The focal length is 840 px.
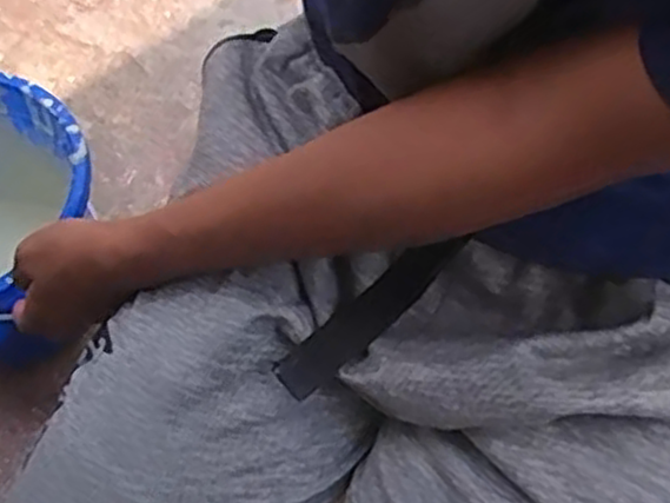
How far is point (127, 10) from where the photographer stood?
3.313 ft

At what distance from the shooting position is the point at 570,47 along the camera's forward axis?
12.46 inches

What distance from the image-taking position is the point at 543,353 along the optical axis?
1.348 ft

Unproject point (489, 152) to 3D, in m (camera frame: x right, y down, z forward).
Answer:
(0.061, -0.039, 0.338)

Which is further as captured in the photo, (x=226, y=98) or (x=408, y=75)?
(x=226, y=98)

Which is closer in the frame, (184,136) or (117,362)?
(117,362)

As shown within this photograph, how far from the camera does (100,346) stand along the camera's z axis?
0.489 meters

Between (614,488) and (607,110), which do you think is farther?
(614,488)

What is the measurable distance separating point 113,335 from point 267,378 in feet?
0.313

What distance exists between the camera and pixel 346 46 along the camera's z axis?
38.9cm

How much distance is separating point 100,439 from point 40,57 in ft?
2.114

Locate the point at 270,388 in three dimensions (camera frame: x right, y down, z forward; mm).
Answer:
(-37, 77, 471)

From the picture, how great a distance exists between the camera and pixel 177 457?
451mm

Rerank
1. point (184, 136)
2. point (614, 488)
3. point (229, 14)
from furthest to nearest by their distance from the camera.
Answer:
1. point (229, 14)
2. point (184, 136)
3. point (614, 488)

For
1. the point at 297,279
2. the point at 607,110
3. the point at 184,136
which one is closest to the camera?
the point at 607,110

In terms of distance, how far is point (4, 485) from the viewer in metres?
0.735

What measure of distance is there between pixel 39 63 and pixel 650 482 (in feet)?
2.634

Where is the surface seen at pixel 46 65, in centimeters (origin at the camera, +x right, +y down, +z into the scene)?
(-33.4, -21.5, 95.7)

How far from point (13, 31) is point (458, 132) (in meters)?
0.786

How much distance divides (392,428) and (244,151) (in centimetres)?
18.3

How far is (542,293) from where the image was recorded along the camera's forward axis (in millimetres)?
465

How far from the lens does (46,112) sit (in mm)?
698

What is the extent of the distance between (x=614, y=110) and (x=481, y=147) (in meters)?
0.055
